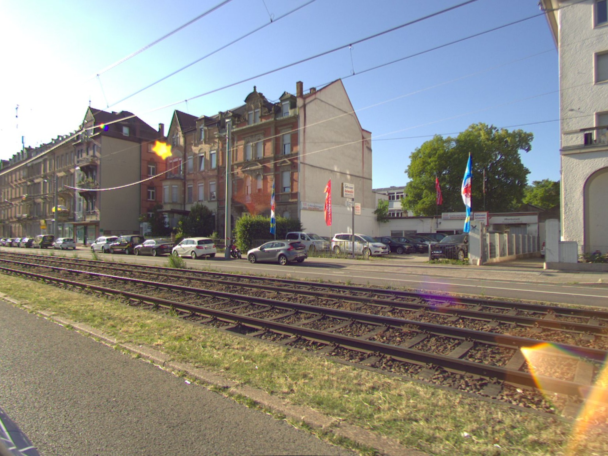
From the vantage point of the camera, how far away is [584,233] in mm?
19211

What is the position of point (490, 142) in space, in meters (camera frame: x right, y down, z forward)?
(27.97, -12.50, 57.33)

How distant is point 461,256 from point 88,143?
51.7 meters

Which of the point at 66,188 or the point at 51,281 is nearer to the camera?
the point at 51,281

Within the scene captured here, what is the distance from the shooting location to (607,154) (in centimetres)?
1860

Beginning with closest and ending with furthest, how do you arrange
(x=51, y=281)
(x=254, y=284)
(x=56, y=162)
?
(x=254, y=284)
(x=51, y=281)
(x=56, y=162)

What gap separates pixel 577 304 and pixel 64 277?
15.9 m

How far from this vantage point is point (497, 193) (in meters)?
59.5

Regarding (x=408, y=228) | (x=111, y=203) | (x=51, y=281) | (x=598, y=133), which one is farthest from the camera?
(x=111, y=203)

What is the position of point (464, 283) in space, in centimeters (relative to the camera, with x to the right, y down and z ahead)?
(560, 189, 1337)

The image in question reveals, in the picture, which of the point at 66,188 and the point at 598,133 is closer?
the point at 598,133

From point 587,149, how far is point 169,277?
66.8 ft

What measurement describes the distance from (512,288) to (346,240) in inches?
689

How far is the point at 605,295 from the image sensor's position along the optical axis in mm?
10648

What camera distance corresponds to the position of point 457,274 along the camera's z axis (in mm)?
17476

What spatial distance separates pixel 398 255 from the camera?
99.4ft

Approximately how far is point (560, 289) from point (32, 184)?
8179 centimetres

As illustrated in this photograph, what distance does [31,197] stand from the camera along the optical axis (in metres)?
69.9

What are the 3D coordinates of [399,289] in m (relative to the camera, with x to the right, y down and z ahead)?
(2.63, 1.65, 10.54)

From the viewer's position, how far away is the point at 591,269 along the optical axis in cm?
1724

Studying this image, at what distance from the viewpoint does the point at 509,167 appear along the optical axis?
55.9 m

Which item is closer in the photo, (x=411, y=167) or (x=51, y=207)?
(x=411, y=167)

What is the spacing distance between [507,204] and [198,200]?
50.9m
